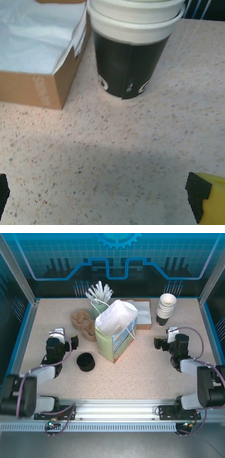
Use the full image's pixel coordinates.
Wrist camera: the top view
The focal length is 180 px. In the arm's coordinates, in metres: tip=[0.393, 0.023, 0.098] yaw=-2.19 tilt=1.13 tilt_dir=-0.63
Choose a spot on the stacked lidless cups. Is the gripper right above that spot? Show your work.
Stacked lidless cups: at (133, 51)
Going straight down, the gripper lands at: (95, 215)
Gap right in the image ~ 0.036 m
Gap up in the image ~ 0.122 m
Image right, in the arm's axes = (cos(yaw), sin(yaw)) = (cos(-2.19), sin(-2.19)) = (-0.580, -0.814)
Image up, in the arm's axes = (-sin(yaw), cos(yaw)) = (0.814, -0.580)
Move = gap right * image right + gap up * image up = 0.036 * (-0.580, -0.814) + 0.122 * (0.814, -0.580) = (0.078, -0.100) m
New position = tip + move = (0.393, 0.023) + (0.078, -0.100) = (0.471, -0.077) m
Length of the move = sqrt(0.078**2 + (-0.100)**2) = 0.127 m
Lined up (within 0.02 m)? 0.127 >= 0.02, so no
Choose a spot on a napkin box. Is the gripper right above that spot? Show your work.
Napkin box: at (13, 60)
Going straight down, the gripper lands at: (95, 215)
Gap right in the image ~ -0.097 m
Gap up in the image ~ 0.157 m
Image right, in the arm's axes = (cos(yaw), sin(yaw)) = (cos(-2.19), sin(-2.19)) = (-0.580, -0.814)
Image up, in the arm's axes = (-sin(yaw), cos(yaw)) = (0.814, -0.580)
Move = gap right * image right + gap up * image up = -0.097 * (-0.580, -0.814) + 0.157 * (0.814, -0.580) = (0.184, -0.012) m
New position = tip + move = (0.393, 0.023) + (0.184, -0.012) = (0.577, 0.011) m
Length of the move = sqrt(0.184**2 + (-0.012)**2) = 0.184 m
Lined up (within 0.02 m)? 0.184 >= 0.02, so no
